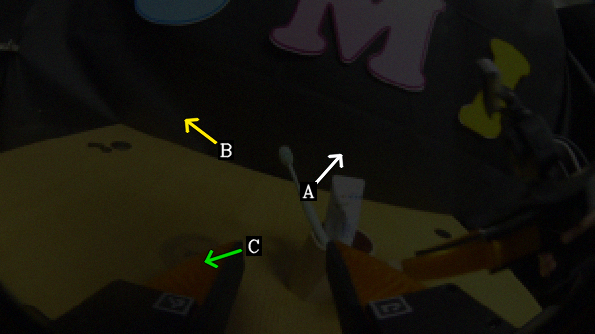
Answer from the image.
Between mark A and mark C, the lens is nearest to mark C.
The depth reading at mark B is 54 centimeters.
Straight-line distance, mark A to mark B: 40 centimeters.
